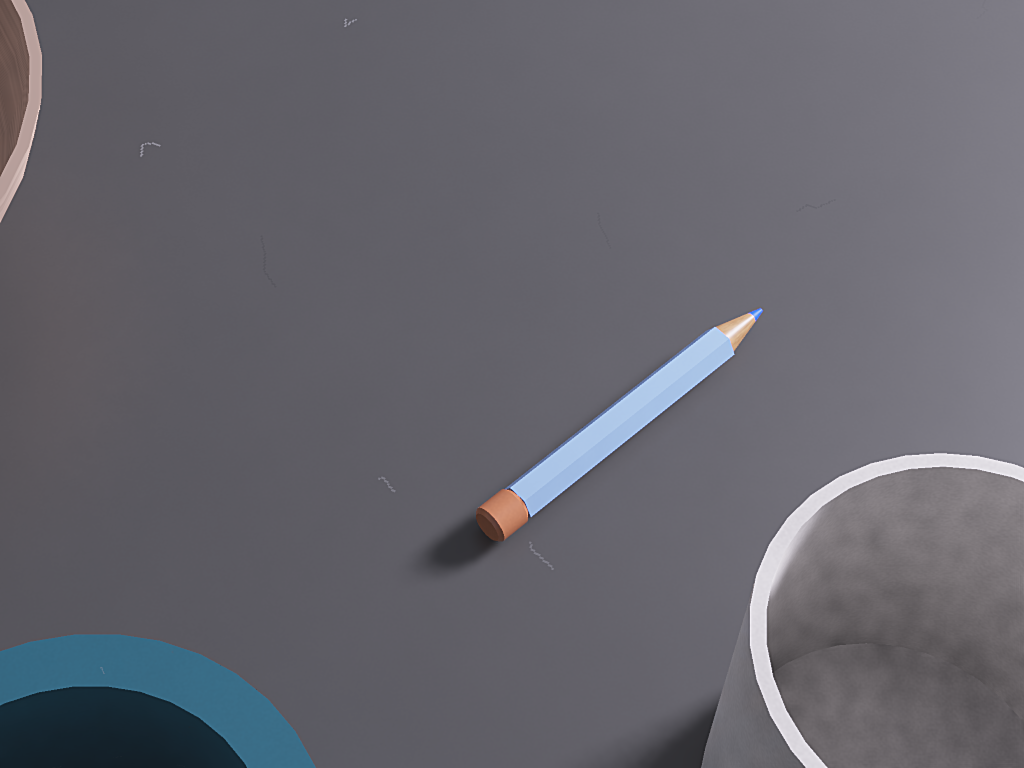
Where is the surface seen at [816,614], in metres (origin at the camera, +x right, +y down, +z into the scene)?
(0.066, 0.050, 0.376)

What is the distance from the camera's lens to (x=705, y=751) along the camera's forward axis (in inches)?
14.88

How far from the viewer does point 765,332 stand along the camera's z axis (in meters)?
0.450

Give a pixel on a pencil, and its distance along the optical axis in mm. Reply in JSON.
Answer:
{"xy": [610, 429], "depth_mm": 421}

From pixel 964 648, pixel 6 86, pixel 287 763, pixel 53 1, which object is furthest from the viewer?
pixel 53 1

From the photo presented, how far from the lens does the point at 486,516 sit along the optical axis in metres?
0.406

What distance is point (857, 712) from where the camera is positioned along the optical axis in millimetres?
386

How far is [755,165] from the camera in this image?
0.483m

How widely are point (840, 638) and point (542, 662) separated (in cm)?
6.8

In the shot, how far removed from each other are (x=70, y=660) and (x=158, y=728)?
0.078 ft

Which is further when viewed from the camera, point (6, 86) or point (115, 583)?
point (6, 86)

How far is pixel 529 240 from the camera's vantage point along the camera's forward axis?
18.33 inches

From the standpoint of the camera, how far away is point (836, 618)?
38.2 centimetres

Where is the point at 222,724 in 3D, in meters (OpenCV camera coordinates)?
(-0.056, 0.066, 0.334)

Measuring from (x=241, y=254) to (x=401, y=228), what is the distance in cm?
4.3

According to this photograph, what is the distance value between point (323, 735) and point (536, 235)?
15.2 cm

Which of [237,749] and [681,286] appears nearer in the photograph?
[237,749]

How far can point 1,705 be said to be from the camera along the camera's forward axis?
1.099 ft
